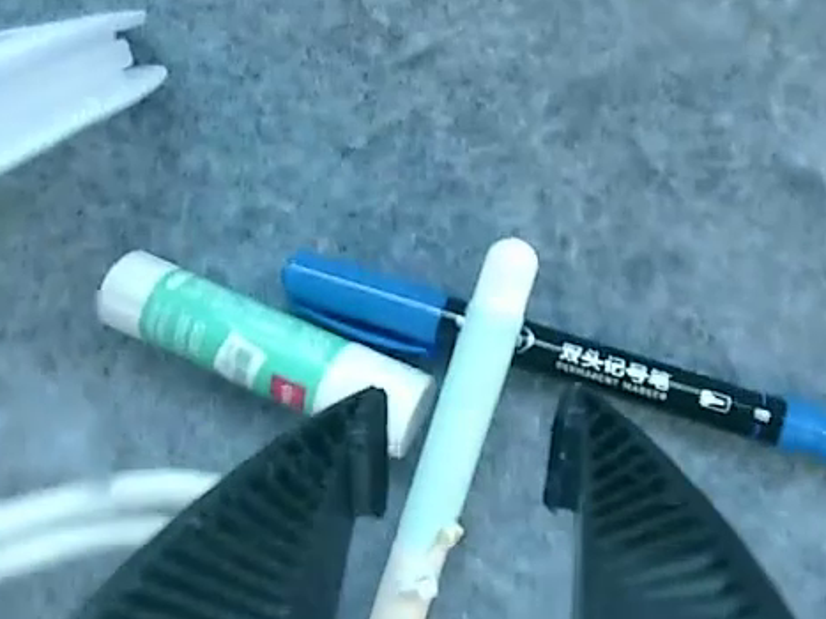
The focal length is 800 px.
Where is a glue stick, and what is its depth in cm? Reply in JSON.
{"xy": [241, 347], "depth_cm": 18.1}
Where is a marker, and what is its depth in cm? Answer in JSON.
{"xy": [568, 358], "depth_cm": 17.3}
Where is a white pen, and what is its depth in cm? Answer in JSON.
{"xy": [453, 404], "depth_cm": 16.9}
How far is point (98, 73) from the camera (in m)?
0.19
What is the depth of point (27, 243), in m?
0.21
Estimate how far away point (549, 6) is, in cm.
18.3
